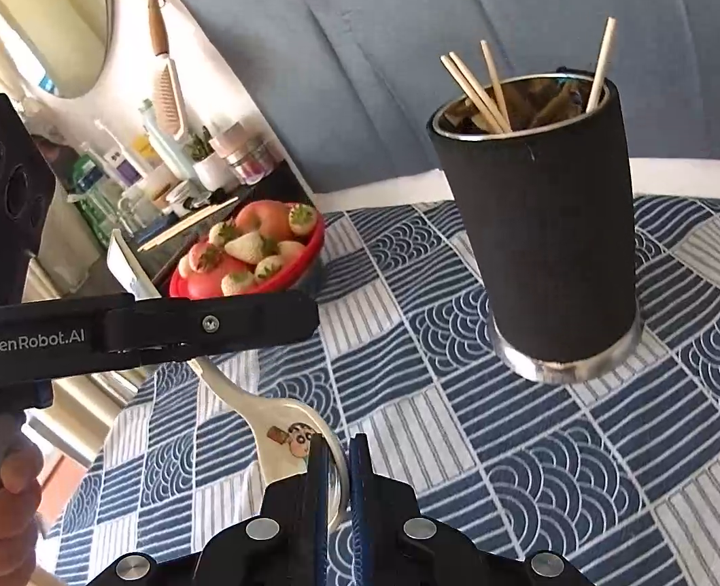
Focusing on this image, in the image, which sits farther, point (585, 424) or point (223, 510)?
point (223, 510)

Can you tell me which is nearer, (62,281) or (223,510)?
(223,510)

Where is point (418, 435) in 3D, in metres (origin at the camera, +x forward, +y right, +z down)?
(0.261, 0.039, 0.092)

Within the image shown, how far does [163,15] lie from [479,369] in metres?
0.672

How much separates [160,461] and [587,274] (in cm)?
38.9

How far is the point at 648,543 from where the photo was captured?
144mm

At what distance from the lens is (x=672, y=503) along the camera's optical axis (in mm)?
152

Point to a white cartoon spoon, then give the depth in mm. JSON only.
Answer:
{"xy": [294, 435], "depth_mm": 141}

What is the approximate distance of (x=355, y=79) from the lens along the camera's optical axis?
0.479m

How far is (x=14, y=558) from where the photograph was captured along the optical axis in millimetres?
87

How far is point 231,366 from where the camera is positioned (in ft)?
1.349

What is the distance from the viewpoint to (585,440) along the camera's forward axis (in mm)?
206

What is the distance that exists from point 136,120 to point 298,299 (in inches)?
32.57

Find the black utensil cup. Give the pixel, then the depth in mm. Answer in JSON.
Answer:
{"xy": [542, 218], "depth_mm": 181}

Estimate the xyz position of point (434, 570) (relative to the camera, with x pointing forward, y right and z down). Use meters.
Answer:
(0.062, 0.014, 0.049)

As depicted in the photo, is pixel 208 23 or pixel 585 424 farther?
pixel 208 23

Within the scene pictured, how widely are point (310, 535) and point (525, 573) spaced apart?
45 mm

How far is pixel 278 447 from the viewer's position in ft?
0.474

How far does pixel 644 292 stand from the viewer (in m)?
0.258
